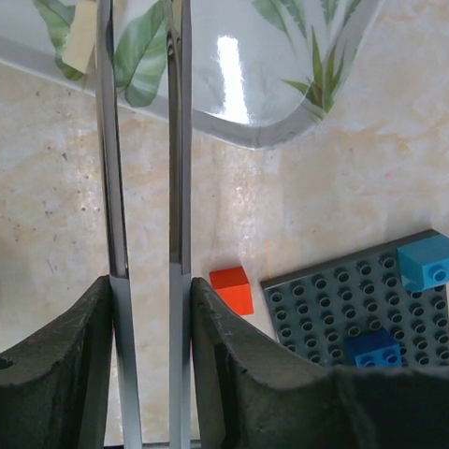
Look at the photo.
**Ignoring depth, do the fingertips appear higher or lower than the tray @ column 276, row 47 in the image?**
In the image, the fingertips appear lower than the tray @ column 276, row 47.

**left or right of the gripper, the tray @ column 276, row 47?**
Right, as far as I can tell.

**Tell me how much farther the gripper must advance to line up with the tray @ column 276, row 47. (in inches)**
5.9 inches along the approach axis.

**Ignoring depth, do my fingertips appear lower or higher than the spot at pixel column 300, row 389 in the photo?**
In the photo, the fingertips appear higher than the spot at pixel column 300, row 389.

